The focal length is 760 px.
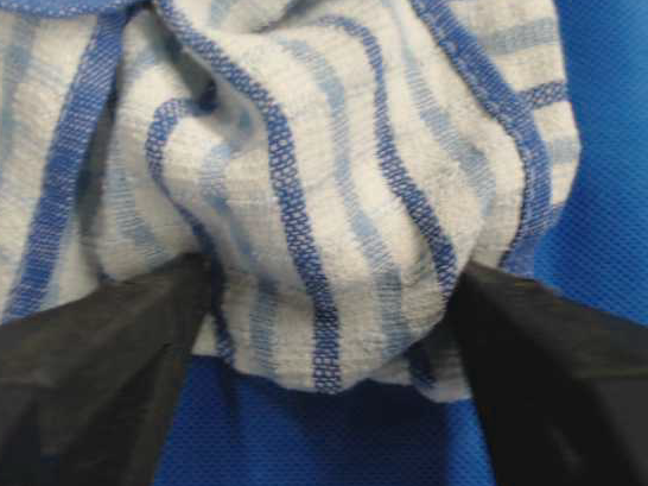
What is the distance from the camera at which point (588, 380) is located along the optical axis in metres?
0.092

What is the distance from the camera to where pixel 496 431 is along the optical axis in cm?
13.2

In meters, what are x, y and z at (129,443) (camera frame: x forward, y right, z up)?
(0.126, -0.033, -0.034)

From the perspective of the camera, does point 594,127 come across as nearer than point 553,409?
No

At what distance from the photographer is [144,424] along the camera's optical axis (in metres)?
0.132

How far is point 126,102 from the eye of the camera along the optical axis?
0.130 metres

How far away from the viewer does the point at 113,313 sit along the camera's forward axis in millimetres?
122

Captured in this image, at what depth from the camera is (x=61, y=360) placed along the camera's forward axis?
0.100 meters

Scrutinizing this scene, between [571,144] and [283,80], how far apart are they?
0.062 meters

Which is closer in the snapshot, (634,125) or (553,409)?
(553,409)

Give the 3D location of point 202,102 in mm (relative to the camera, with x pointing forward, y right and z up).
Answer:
(133, -21, 25)

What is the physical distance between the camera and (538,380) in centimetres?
10.7

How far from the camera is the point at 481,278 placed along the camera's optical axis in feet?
0.464

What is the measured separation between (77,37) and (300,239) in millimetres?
52

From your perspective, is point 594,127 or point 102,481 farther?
point 594,127

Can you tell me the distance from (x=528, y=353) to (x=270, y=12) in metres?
0.074

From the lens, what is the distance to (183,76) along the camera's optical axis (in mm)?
133

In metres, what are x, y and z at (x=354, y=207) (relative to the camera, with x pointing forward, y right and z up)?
(0.131, 0.005, 0.006)

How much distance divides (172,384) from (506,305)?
65 mm

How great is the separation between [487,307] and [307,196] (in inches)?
1.45

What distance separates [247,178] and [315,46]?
2.5 cm
